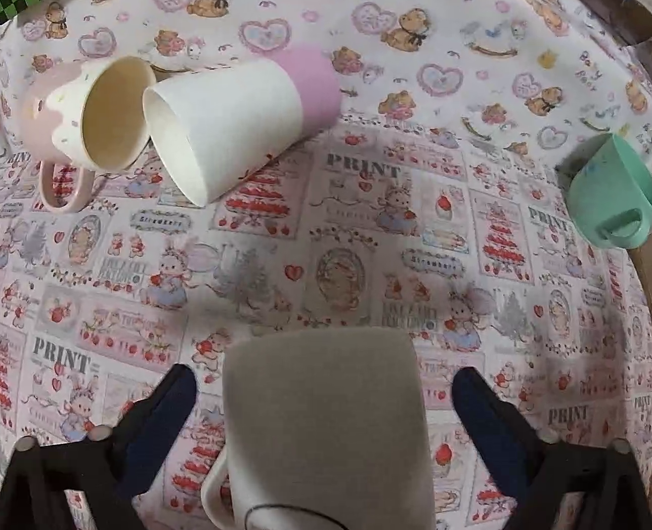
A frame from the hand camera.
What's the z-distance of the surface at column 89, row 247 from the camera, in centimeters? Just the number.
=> 16.3
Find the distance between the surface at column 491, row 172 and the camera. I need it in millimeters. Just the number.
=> 233
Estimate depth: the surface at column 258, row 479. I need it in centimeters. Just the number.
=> 7.5
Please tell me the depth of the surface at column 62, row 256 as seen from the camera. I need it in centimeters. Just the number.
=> 15.7
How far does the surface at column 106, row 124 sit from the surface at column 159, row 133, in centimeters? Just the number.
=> 3.9
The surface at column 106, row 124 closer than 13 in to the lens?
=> yes
